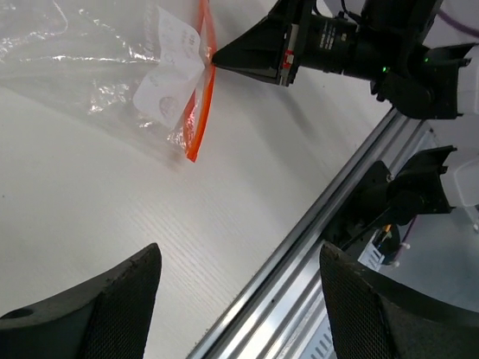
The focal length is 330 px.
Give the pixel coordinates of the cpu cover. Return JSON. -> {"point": null}
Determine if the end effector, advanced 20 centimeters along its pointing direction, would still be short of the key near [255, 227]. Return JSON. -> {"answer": null}
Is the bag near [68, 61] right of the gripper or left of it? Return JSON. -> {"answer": "left"}
